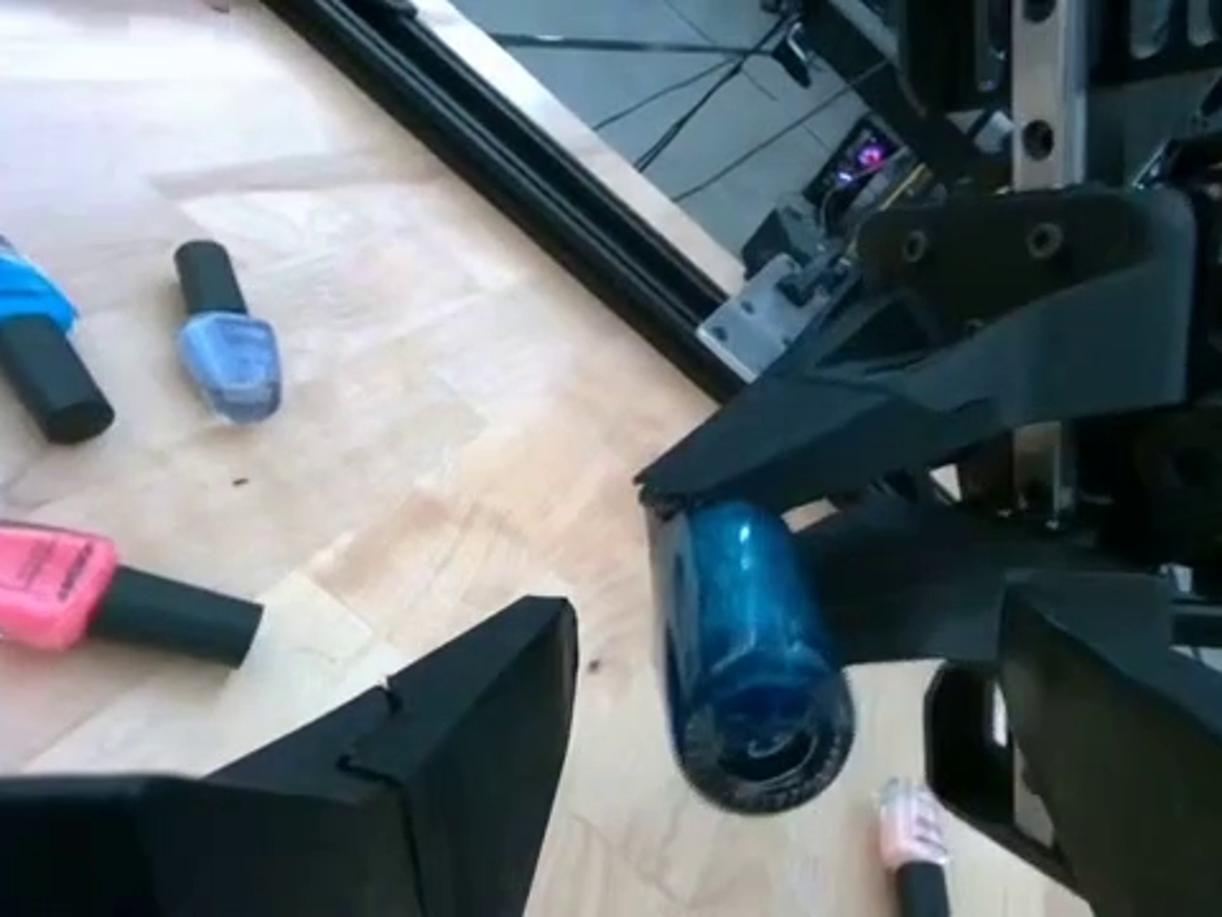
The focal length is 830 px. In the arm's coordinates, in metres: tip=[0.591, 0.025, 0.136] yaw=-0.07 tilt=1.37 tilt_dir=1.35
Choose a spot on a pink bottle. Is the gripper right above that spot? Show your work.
Pink bottle: pixel (42, 582)
Going straight down, the gripper lands: below the picture
Error right in the picture ≈ -0.096 m
Error up in the picture ≈ 0.043 m
Picture right, in the arm's axes = (cos(yaw), sin(yaw)) = (cos(-0.07), sin(-0.07)) = (0.998, -0.070)
Picture up, in the arm's axes = (-sin(yaw), cos(yaw)) = (0.070, 0.998)
Move = error right × picture right + error up × picture up = -0.096 × (0.998, -0.070) + 0.043 × (0.070, 0.998) = (-0.093, 0.050) m
Goal = tip + move = (0.591, 0.025) + (-0.093, 0.050) = (0.498, 0.075) m
Distance to move = √((-0.093)² + 0.050²) = 0.106 m
Lined up (within 0.02 m)? 0.106 ≥ 0.02, so no
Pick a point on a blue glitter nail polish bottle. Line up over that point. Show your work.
Blue glitter nail polish bottle: pixel (747, 650)
Going straight down, the gripper lands: below the picture
Error right in the picture ≈ -0.014 m
Error up in the picture ≈ -0.020 m, after correcting for the viewing angle (in raw pixels, the point is above the landing spot)
Picture right, in the arm's axes = (cos(yaw), sin(yaw)) = (cos(-0.07), sin(-0.07)) = (0.998, -0.070)
Picture up, in the arm's axes = (-sin(yaw), cos(yaw)) = (0.070, 0.998)
Move = error right × picture right + error up × picture up = -0.014 × (0.998, -0.070) + (-0.020) × (0.070, 0.998) = (-0.015, -0.019) m
Goal = tip + move = (0.591, 0.025) + (-0.015, -0.019) = (0.576, 0.006) m
Distance to move = √((-0.015)² + (-0.019)²) = 0.024 m
Lined up before the move (within 0.02 m)? 0.024 ≥ 0.02, so no
